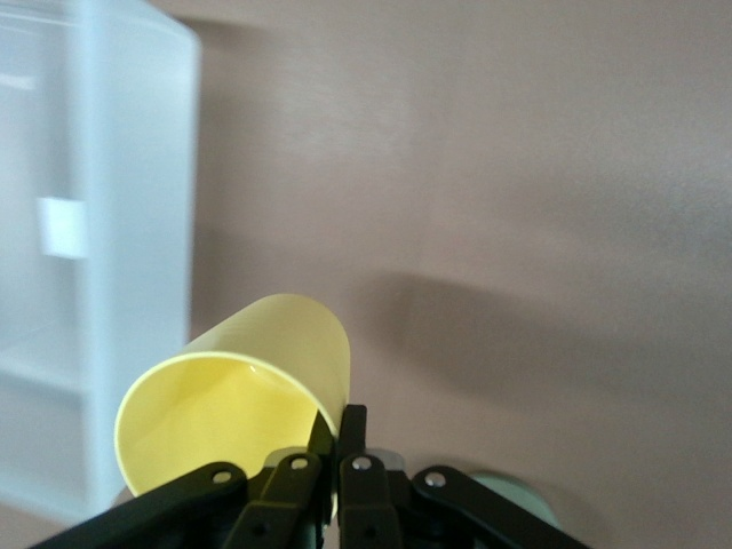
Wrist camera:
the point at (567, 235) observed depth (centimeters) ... 27
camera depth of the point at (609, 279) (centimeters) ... 27
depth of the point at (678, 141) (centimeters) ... 24
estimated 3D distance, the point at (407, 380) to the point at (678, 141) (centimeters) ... 22
